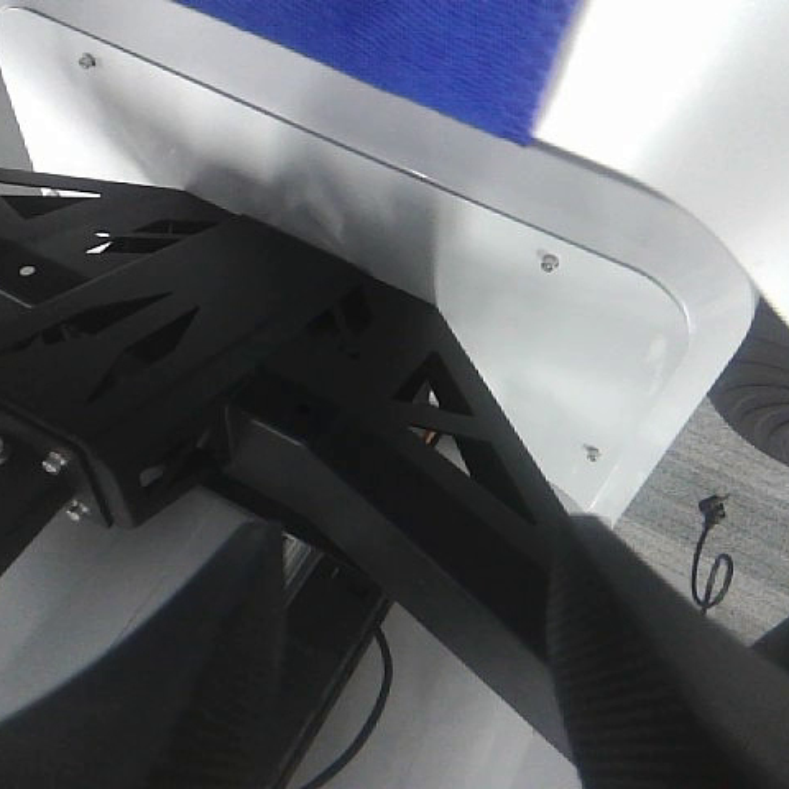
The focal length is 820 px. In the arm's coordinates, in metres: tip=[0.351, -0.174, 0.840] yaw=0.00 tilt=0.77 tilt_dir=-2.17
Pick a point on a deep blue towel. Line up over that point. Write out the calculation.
Deep blue towel: pixel (469, 58)
Going straight down, the gripper lands at: (614, 212)
Gap right in the image ≈ -0.032 m
Gap up in the image ≈ 0.027 m
Image right, in the arm's axes = (cos(yaw), sin(yaw)) = (cos(0.00), sin(0.00)) = (1.000, 0.000)
Image up, in the arm's axes = (-sin(yaw), cos(yaw)) = (0.000, 1.000)
Move = gap right · image right + gap up · image up = -0.032 · (1.000, 0.000) + 0.027 · (0.000, 1.000) = (-0.032, 0.027) m
Goal = tip + move = (0.351, -0.174) + (-0.032, 0.027) = (0.319, -0.147) m
Length of the move = √((-0.032)² + 0.027²) = 0.042 m
Already lined up (within 0.02 m)? 0.042 ≥ 0.02, so no
